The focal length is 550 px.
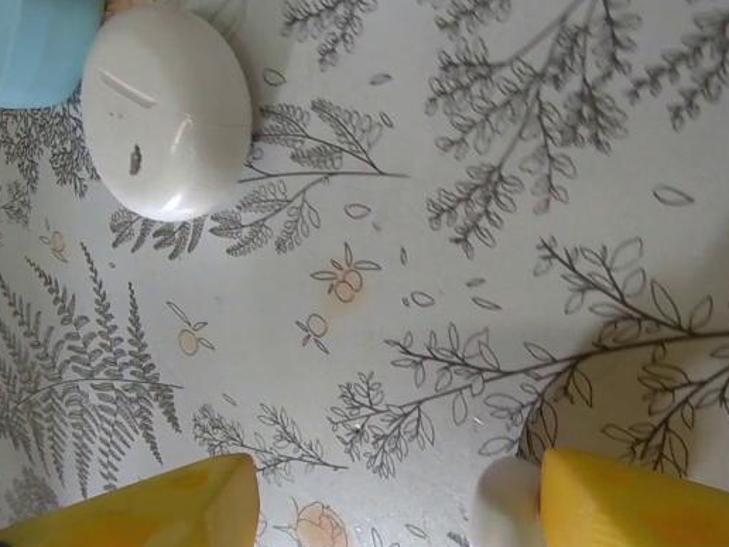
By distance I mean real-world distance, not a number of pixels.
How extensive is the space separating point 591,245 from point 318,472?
0.091 m

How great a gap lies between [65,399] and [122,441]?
3.8cm

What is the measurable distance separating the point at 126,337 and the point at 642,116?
16.5cm

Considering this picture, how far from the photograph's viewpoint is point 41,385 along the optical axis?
0.758 ft

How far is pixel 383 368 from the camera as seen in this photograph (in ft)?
0.403

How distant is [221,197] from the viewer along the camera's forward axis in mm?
132

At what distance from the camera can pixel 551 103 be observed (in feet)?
0.298

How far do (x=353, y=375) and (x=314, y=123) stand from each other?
58 mm

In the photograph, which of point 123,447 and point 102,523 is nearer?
point 102,523

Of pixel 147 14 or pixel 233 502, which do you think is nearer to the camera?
pixel 233 502

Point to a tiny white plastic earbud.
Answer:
(509, 525)

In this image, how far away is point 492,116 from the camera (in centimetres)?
9.7

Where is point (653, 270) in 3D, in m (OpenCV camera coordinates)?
(0.047, 0.000, 0.086)

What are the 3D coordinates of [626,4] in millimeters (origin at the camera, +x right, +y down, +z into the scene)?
(40, -41, 81)

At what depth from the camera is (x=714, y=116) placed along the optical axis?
0.077m

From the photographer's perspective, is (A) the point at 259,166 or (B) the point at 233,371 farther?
(B) the point at 233,371

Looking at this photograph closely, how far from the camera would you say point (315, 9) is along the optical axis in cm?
11.5

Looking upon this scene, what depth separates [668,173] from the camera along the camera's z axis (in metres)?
0.082
